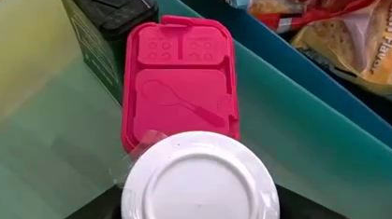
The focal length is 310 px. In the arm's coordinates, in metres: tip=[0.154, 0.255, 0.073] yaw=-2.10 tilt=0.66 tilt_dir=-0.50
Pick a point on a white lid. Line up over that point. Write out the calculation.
White lid: pixel (200, 208)
Where the gripper would land: (200, 199)
Gap right in the picture ≈ -0.002 m
Gap up in the picture ≈ -0.006 m
Picture right, in the arm's axes = (cos(yaw), sin(yaw)) = (cos(-2.10), sin(-2.10)) = (-0.505, -0.863)
Picture up, in the arm's axes = (-sin(yaw), cos(yaw)) = (0.863, -0.505)
Move = gap right × picture right + gap up × picture up = -0.002 × (-0.505, -0.863) + (-0.006) × (0.863, -0.505) = (-0.004, 0.005) m
New position = tip + move = (0.154, 0.255) + (-0.004, 0.005) = (0.150, 0.260) m
Distance to move = √((-0.004)² + 0.005²) = 0.006 m
Lined up to begin with (within 0.02 m)? 0.006 < 0.02, so yes
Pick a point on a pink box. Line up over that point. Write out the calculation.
Pink box: pixel (181, 78)
Where the gripper would land: (200, 199)
Gap right in the picture ≈ -0.007 m
Gap up in the picture ≈ 0.053 m
Picture right, in the arm's axes = (cos(yaw), sin(yaw)) = (cos(-2.10), sin(-2.10)) = (-0.505, -0.863)
Picture up, in the arm's axes = (-sin(yaw), cos(yaw)) = (0.863, -0.505)
Move = gap right × picture right + gap up × picture up = -0.007 × (-0.505, -0.863) + 0.053 × (0.863, -0.505) = (0.049, -0.021) m
New position = tip + move = (0.154, 0.255) + (0.049, -0.021) = (0.203, 0.234) m
Distance to move = √(0.049² + (-0.021)²) = 0.053 m
Lined up to begin with (within 0.02 m)? 0.053 ≥ 0.02, so no
